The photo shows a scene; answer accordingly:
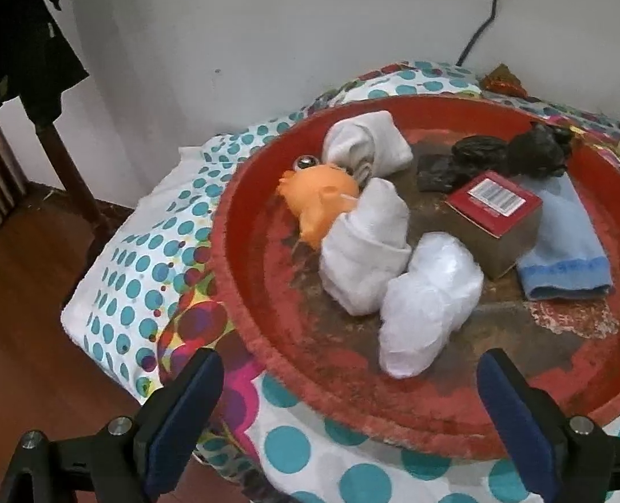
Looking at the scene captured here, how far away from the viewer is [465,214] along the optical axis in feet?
0.621

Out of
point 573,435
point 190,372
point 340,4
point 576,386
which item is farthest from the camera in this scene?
point 340,4

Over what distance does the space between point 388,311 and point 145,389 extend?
325mm

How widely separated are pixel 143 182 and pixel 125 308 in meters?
0.807

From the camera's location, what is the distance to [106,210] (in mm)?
1312

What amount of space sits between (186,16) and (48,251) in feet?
4.529

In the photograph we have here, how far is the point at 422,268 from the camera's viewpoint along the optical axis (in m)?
0.175

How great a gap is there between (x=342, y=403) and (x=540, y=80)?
0.497m

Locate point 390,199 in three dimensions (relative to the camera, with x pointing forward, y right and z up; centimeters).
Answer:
(18.0, 4.2, 2.7)

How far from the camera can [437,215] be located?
0.827 feet

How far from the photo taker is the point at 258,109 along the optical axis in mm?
656

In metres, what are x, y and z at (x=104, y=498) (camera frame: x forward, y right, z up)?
(0.047, -0.042, -0.047)

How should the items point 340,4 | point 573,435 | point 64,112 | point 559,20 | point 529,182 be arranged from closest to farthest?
point 573,435 → point 529,182 → point 559,20 → point 340,4 → point 64,112

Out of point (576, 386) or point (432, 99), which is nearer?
point (576, 386)

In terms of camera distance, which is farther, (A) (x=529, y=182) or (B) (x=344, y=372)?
(A) (x=529, y=182)

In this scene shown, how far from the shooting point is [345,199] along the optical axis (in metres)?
0.203

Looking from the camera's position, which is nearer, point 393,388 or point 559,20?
point 393,388

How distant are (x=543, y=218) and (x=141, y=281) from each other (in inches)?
16.70

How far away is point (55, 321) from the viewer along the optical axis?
106.6 cm

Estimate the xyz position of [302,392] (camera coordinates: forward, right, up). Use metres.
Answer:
(0.138, -0.004, -0.058)

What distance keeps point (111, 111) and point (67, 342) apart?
77.5cm

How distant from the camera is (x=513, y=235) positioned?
0.178 m

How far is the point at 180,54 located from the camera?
63.0 centimetres
